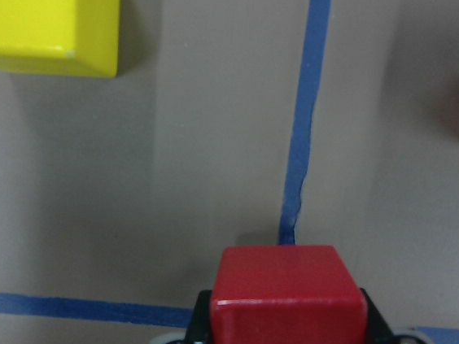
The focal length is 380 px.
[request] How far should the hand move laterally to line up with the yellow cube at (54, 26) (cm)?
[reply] Left 7.4cm.
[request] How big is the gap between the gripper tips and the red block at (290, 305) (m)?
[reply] Roughly 0.044m.
